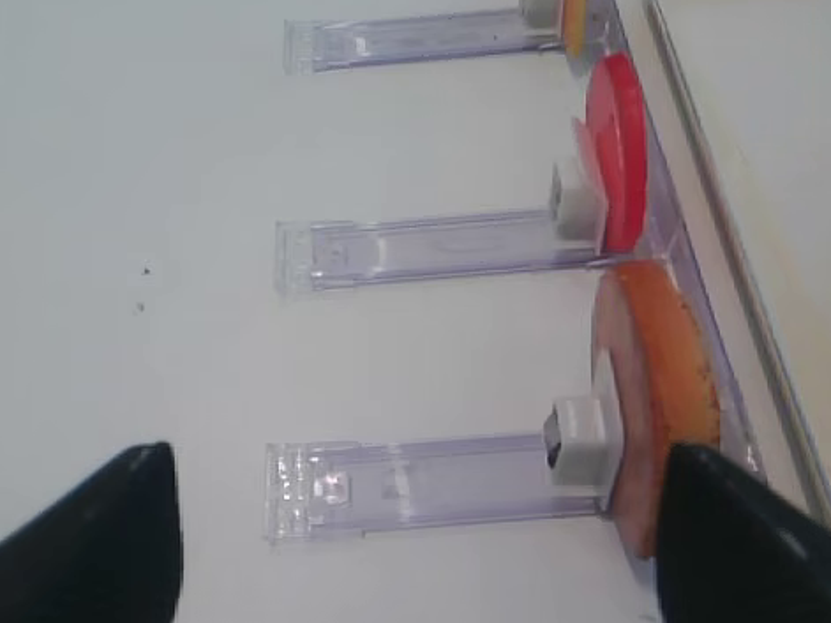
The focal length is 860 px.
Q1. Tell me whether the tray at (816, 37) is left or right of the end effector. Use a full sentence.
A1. With the gripper as reference, the tray at (816, 37) sits to the right.

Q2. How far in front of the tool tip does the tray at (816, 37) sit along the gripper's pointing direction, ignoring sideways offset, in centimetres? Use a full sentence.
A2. Along the tool axis, the tray at (816, 37) sits beyond the tool tip by 33.6 cm.

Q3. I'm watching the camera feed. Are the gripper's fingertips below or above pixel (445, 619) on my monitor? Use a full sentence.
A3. The gripper's fingertips appear above pixel (445, 619) in the camera image.

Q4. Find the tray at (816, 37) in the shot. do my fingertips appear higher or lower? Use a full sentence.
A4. In the shot, the fingertips appear lower than the tray at (816, 37).

